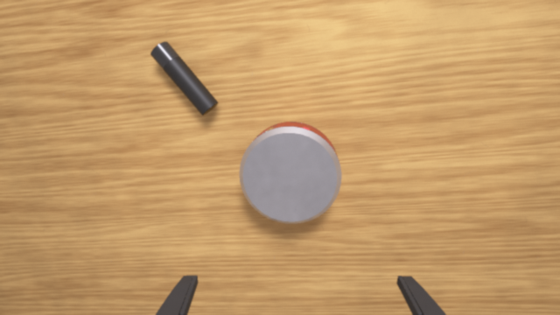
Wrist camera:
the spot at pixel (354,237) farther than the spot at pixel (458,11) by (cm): 6.0
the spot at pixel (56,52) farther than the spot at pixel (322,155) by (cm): 3.5
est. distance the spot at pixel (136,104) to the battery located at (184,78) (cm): 6.3
